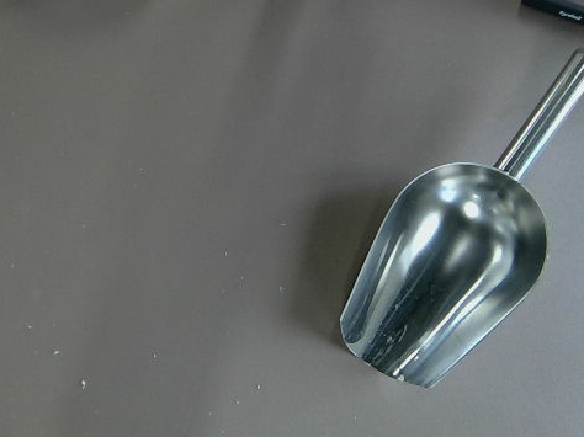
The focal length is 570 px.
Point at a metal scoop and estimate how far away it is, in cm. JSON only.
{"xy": [457, 254], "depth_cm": 37.1}
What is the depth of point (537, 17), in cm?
41.8
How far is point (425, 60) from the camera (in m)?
0.412
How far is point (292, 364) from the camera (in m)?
0.373
